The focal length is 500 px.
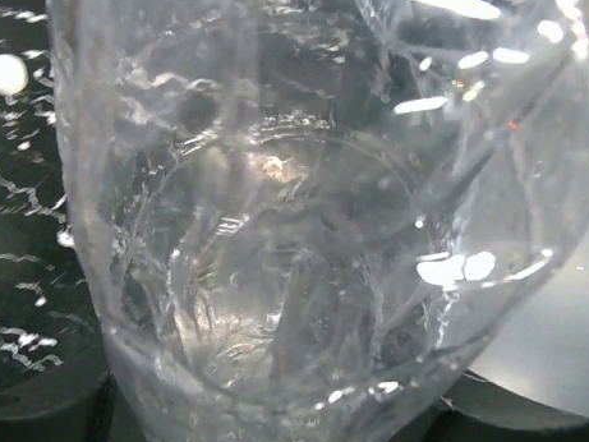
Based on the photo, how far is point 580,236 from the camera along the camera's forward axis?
1.842ft

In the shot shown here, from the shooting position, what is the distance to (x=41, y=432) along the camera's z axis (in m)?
0.06

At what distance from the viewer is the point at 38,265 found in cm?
39.9

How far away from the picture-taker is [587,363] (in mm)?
524

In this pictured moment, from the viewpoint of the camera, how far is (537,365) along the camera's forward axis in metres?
0.51

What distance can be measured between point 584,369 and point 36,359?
1.739 ft

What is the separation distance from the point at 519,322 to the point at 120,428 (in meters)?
0.51

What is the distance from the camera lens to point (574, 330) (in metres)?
0.53

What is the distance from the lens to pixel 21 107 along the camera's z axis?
1.423ft

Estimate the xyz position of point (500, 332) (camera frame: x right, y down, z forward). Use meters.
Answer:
(0.209, 0.114, 0.504)

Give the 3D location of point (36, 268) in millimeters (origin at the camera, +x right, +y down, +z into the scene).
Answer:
(-211, 39, 398)

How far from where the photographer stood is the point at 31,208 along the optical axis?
0.41 m

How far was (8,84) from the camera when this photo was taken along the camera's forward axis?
1.432ft

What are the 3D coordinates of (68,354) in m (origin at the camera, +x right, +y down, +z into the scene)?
(-0.181, 0.107, 0.387)
